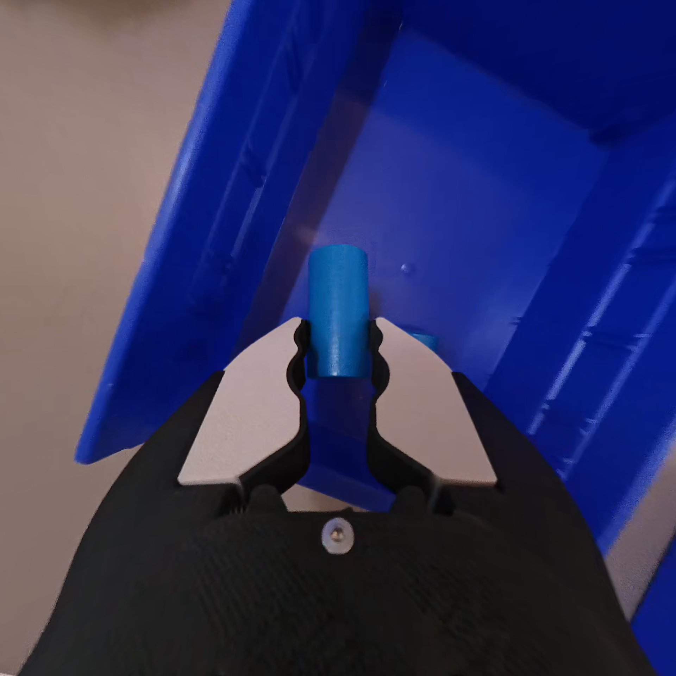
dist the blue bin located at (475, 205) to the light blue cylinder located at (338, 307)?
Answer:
about 13.9 cm
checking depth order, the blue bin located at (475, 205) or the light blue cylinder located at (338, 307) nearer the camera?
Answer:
the light blue cylinder
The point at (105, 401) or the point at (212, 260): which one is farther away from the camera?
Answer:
the point at (212, 260)
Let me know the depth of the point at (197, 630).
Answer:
about 4.0 cm
